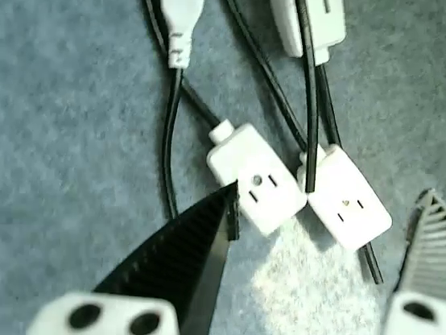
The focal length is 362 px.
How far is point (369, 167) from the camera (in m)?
0.212
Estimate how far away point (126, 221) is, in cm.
19.7
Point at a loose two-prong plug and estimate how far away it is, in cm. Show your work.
Position in the image: (181, 9)
Edge pixels: (161, 3), (200, 14)
Size in the image = sqrt((200 - 161)^2 + (14 - 3)^2) = 41 px
Actual size: about 1.8 cm
Distance from the camera = focal length * actual size / size in the image = 362 * 1.8 / 41 = 15.9 cm
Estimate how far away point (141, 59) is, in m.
0.183
